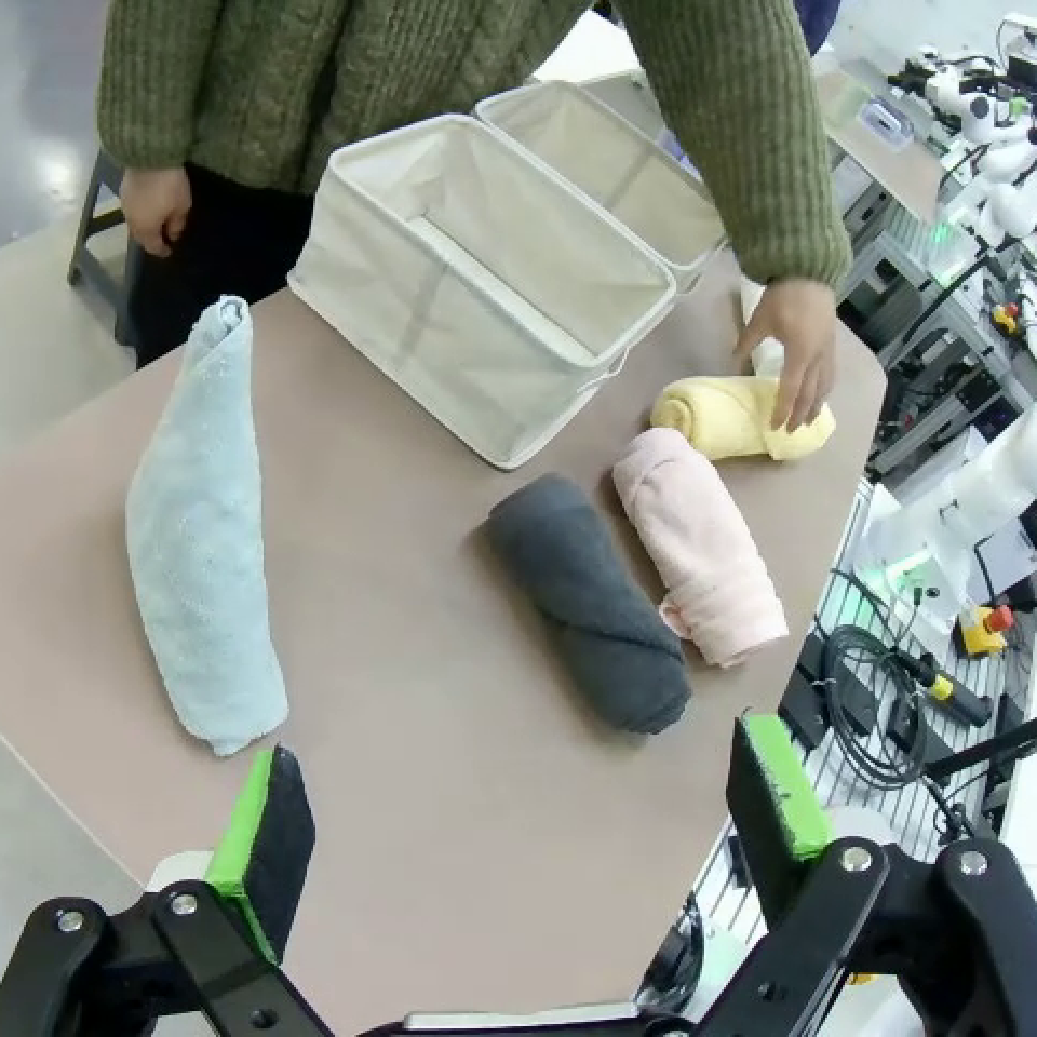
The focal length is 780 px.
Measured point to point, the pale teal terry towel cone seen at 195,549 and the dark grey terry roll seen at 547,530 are 26.2 cm apart.
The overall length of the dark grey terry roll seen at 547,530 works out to 20.5 cm.
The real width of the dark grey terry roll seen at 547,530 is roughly 7.6 cm.
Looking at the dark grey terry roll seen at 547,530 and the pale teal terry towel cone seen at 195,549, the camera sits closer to the pale teal terry towel cone.
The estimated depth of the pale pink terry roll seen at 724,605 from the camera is 61.2 cm.
